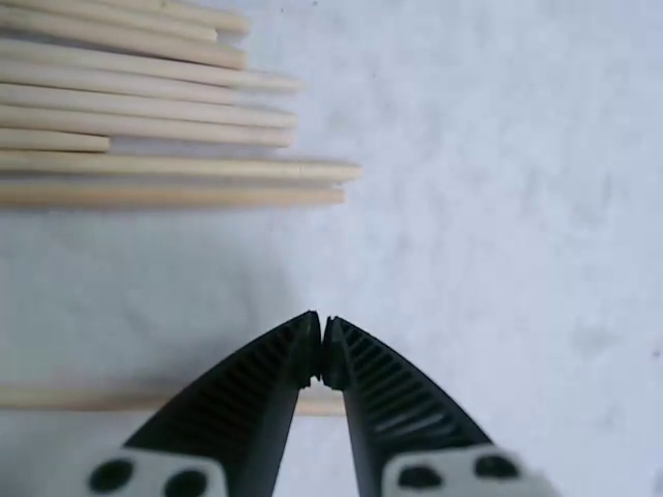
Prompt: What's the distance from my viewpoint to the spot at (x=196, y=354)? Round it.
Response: That's 0.13 m.

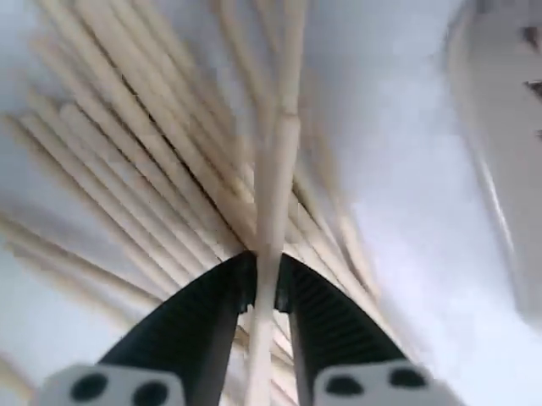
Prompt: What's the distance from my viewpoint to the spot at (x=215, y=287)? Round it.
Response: That's 0.11 m.

